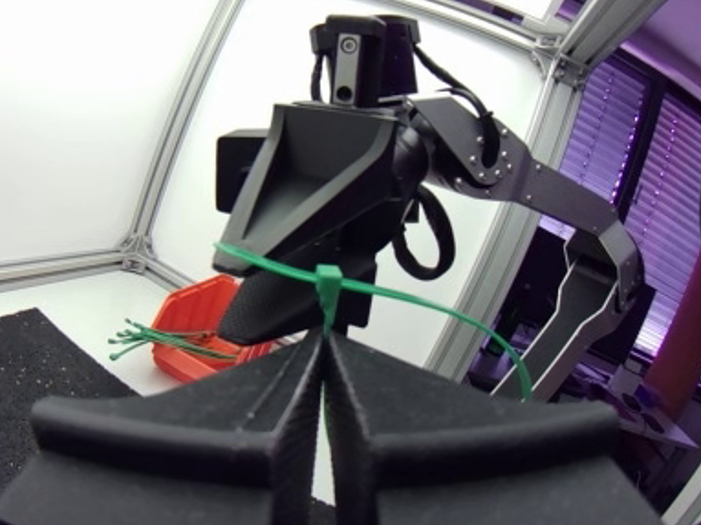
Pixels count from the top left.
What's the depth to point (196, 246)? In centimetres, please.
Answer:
Depth: 87.9 centimetres.
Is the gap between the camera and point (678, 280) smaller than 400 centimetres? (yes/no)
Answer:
yes
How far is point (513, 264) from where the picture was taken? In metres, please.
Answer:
0.727 metres from the camera.
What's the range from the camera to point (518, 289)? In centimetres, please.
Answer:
The depth is 144.8 centimetres.
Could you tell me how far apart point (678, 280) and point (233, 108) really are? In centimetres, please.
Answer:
roughly 281.1 centimetres
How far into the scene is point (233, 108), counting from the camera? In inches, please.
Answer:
32.5 inches.
